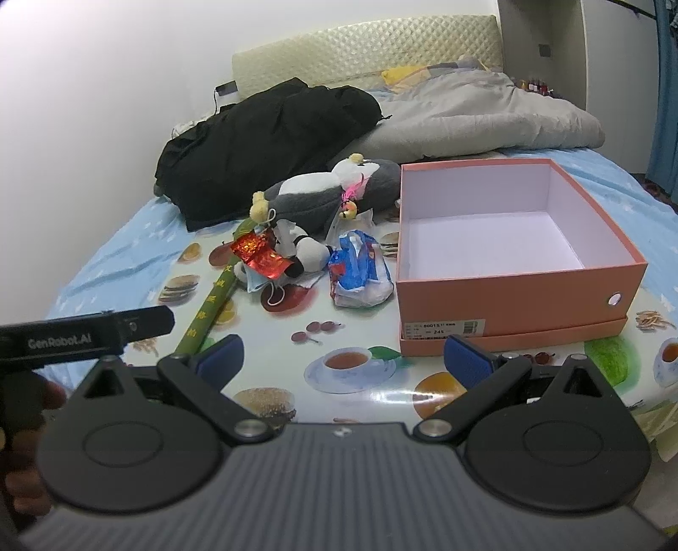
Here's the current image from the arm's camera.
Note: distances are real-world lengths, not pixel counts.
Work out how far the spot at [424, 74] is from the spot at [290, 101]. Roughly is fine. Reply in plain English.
Looks like 0.91 m.
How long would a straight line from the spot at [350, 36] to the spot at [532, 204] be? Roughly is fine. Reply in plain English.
I get 1.76 m.
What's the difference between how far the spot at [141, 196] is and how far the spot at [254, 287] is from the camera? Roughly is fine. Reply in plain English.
Close to 1.05 m.
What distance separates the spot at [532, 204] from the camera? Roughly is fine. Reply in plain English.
Roughly 0.55 m.
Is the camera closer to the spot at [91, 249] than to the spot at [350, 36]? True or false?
true
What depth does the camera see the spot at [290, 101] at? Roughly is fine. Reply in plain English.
It's about 0.78 m away.
